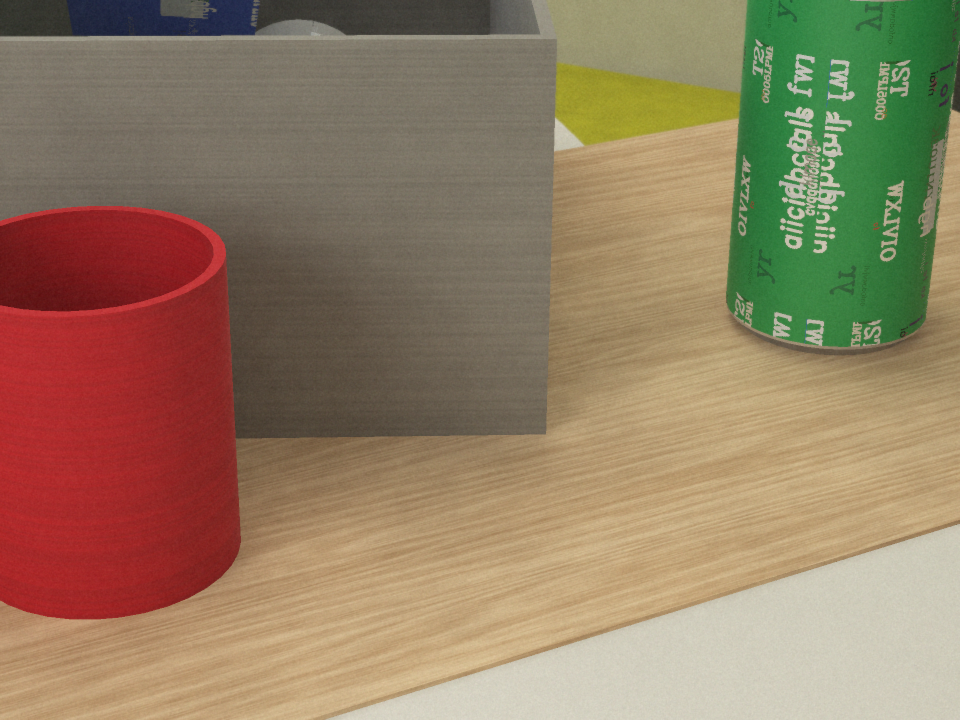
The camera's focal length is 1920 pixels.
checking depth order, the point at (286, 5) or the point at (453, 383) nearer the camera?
The point at (453, 383)

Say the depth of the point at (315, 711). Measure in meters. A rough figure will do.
0.44 meters

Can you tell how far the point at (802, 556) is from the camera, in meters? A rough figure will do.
0.51 meters

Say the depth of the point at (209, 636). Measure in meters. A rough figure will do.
0.47 meters

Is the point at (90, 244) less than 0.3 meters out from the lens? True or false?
False

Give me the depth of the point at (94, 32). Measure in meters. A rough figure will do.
0.71 meters

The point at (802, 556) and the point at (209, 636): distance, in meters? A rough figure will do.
0.16 meters

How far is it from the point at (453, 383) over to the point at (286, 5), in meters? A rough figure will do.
0.27 meters

